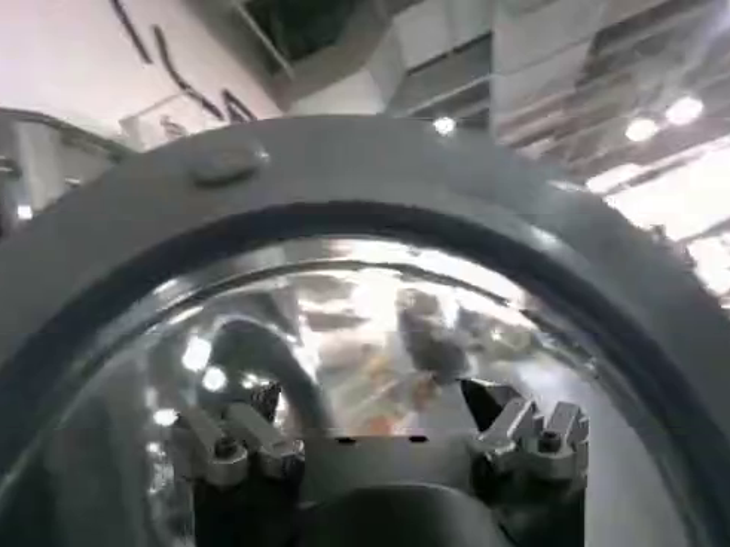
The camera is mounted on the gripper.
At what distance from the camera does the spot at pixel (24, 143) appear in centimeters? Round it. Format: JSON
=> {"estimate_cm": 47}
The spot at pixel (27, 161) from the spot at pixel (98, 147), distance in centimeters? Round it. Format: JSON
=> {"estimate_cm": 10}
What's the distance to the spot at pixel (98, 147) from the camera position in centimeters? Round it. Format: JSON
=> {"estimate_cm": 55}
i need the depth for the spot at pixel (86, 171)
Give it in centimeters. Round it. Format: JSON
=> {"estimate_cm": 52}
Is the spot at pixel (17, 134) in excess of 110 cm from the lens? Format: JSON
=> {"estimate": false}
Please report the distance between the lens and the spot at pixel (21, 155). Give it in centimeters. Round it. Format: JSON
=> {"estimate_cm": 46}
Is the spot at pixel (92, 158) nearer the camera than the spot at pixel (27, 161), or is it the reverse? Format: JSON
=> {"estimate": "spot at pixel (27, 161)"}
